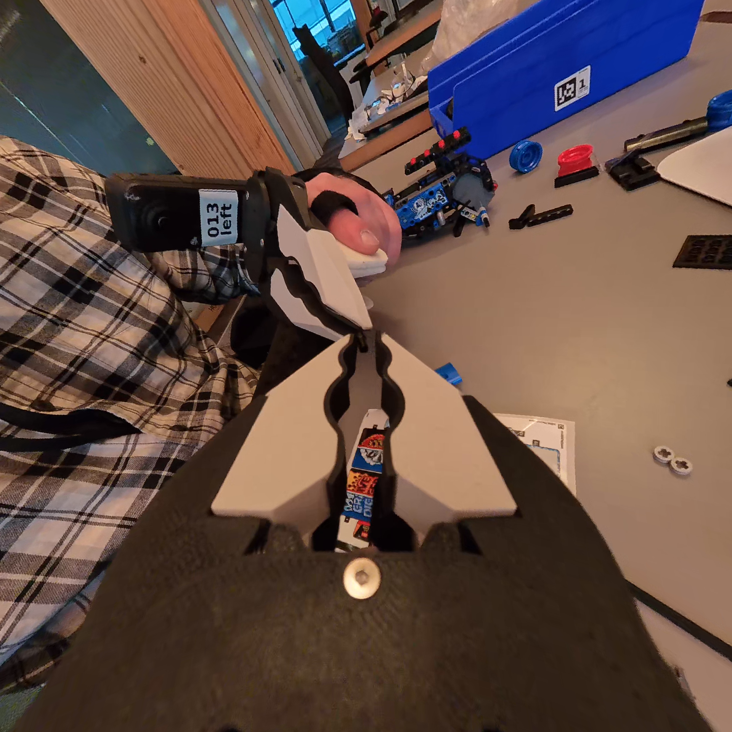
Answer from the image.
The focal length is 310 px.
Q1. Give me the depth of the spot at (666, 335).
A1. Around 19.0 centimetres

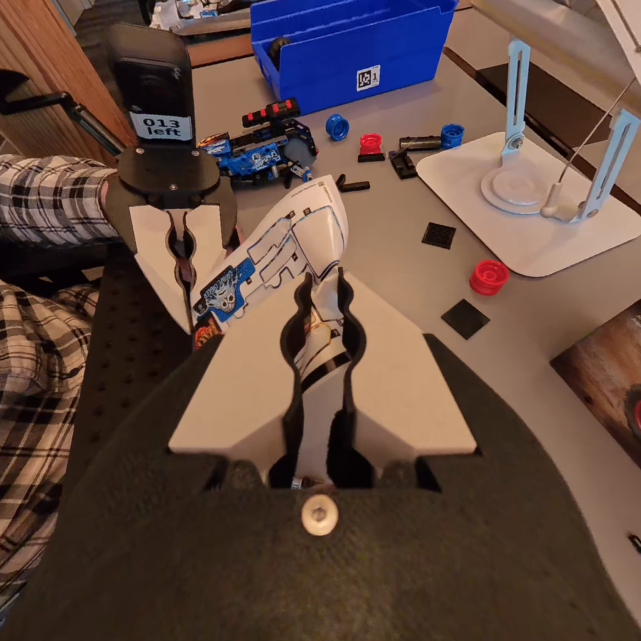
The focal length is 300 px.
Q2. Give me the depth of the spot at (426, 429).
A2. Around 6.8 centimetres

